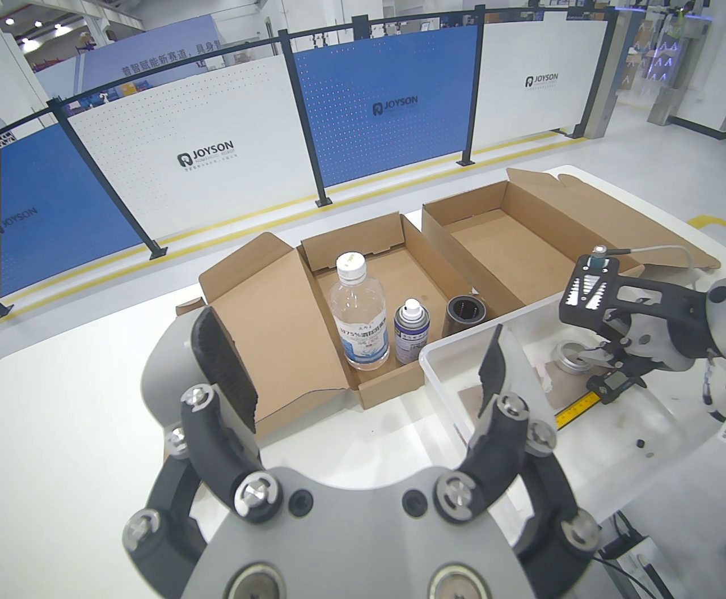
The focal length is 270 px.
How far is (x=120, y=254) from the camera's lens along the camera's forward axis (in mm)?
2212

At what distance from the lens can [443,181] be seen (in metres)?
2.355

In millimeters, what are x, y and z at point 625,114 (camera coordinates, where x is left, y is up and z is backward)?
(-3318, 2444, -2998)

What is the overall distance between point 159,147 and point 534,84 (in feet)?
10.161

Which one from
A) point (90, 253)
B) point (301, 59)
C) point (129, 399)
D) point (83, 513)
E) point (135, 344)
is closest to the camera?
point (83, 513)

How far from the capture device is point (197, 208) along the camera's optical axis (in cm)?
215.5

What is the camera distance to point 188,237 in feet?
7.533

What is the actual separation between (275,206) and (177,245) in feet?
2.924

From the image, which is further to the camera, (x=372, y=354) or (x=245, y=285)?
(x=245, y=285)

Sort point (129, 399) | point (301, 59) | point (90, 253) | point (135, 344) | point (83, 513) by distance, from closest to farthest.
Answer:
point (83, 513) < point (129, 399) < point (135, 344) < point (301, 59) < point (90, 253)

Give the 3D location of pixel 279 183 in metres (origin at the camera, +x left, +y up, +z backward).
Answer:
(0.655, 1.070, -2.239)

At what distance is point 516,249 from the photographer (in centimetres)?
52.7

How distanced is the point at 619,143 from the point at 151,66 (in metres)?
4.177

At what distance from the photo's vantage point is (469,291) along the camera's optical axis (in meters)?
0.403

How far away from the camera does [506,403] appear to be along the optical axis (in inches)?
3.29

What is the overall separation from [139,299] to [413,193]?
2258mm

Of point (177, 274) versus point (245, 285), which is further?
point (177, 274)

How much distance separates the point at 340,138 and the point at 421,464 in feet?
7.949

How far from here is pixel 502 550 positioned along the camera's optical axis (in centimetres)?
5.2

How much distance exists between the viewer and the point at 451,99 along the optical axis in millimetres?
2174

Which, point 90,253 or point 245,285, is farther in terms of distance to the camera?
point 90,253

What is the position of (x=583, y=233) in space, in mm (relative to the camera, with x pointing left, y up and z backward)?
(-395, 137, -456)

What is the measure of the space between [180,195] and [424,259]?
229.9 cm
